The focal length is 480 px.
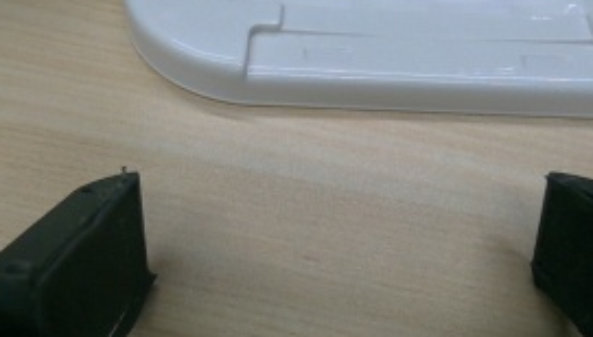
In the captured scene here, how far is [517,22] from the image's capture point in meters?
0.125

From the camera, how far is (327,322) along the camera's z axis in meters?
0.096

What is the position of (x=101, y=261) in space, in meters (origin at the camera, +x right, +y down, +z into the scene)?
(-0.028, 0.013, 0.069)

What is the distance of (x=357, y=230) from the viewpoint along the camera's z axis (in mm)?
105

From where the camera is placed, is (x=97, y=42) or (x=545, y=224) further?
(x=97, y=42)

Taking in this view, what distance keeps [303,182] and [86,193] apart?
0.051 metres

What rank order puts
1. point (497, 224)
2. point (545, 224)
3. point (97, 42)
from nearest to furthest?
point (545, 224) → point (497, 224) → point (97, 42)

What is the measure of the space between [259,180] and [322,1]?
2.19 inches

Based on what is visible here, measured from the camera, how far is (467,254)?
10.2 cm

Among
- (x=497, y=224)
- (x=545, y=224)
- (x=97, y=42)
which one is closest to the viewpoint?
(x=545, y=224)

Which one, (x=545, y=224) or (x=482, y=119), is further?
(x=482, y=119)

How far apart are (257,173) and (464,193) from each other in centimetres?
4.8

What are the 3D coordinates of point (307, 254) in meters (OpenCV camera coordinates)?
(0.002, 0.019, 0.103)

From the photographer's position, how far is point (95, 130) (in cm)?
11.9

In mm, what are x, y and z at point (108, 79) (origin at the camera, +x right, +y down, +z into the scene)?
(-50, -24, 126)

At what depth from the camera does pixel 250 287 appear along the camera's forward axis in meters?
0.100

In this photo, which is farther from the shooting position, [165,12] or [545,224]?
[165,12]

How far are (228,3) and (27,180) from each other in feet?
0.214

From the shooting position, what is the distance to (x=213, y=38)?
11.6 cm

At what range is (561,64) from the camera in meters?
0.113

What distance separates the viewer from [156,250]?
4.08 inches

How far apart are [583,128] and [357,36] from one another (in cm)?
6.1

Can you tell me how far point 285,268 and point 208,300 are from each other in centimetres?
1.7
